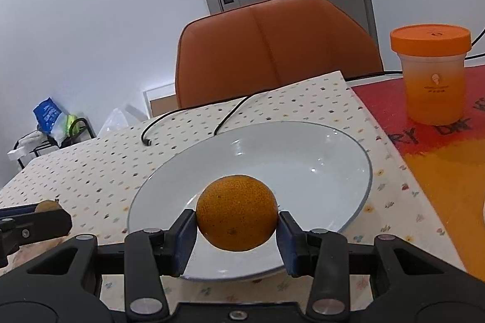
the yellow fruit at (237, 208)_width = 35 millimeters
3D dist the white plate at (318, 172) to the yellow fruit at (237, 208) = 176 millimeters
